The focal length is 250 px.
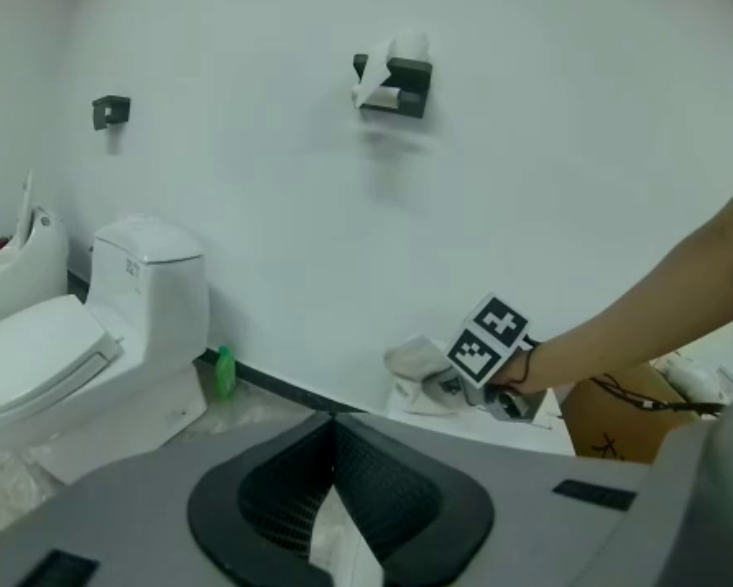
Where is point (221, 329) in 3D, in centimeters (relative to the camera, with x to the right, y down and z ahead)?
(-57.1, 14.8, 87.6)

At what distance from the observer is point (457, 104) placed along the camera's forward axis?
0.504m

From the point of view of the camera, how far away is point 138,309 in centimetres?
43.0

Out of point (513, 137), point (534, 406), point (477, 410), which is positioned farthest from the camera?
point (513, 137)

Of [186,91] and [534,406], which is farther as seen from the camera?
[186,91]

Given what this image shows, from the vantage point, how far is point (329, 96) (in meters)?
0.534

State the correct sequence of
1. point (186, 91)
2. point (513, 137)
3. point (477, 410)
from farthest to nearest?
point (186, 91), point (513, 137), point (477, 410)

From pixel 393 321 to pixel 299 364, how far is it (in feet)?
1.264

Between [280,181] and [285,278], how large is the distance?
0.961 ft

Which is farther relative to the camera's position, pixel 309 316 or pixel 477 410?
pixel 309 316

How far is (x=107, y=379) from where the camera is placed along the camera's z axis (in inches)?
13.72

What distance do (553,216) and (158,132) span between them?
1304 mm

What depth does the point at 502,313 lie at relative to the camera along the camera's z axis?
29.1 cm

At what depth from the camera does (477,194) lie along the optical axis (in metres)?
0.576

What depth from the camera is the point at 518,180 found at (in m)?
0.546

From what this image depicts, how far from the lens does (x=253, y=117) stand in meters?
0.576

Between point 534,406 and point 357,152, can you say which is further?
point 357,152

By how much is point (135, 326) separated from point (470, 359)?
69.1 centimetres

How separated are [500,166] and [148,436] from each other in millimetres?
1238

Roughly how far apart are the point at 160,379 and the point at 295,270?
49.1cm

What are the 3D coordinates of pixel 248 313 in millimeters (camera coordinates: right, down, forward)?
(-415, 73, 818)

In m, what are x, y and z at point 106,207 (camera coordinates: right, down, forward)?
(-1.263, -0.422, 0.789)

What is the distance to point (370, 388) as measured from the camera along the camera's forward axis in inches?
33.15
